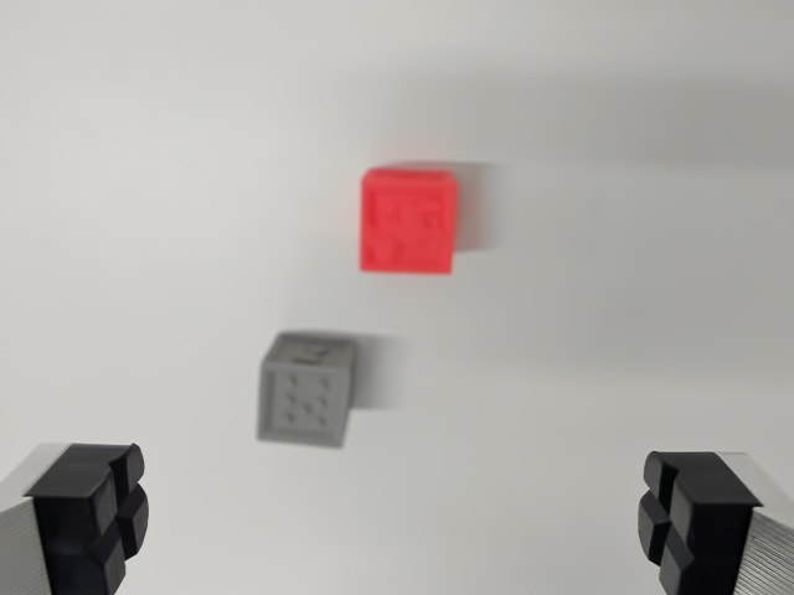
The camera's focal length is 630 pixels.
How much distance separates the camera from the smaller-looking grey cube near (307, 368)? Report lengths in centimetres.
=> 38.2 cm.
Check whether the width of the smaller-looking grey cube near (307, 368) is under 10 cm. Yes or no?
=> Yes.
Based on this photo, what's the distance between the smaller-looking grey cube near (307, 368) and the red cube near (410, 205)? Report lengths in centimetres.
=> 11.7 cm.
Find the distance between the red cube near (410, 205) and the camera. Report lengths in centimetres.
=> 35.7 cm.
